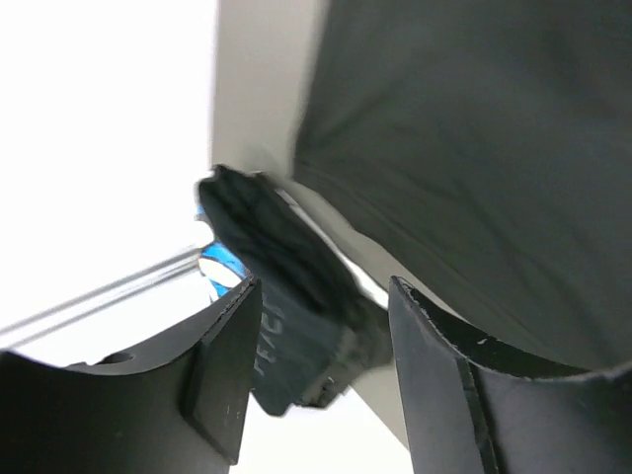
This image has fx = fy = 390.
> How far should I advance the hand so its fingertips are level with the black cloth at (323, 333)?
About 2.9 inches
